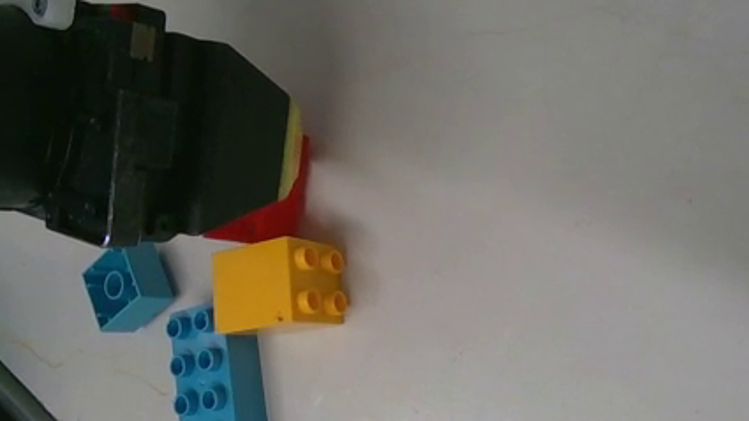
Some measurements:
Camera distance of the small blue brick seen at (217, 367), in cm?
About 28.0 centimetres.
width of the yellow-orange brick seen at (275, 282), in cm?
About 3.1 centimetres.
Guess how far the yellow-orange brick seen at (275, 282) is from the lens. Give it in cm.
About 25.3 centimetres.
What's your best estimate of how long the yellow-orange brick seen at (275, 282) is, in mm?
About 48 millimetres.
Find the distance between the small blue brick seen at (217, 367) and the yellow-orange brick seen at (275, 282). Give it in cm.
About 5.2 centimetres.
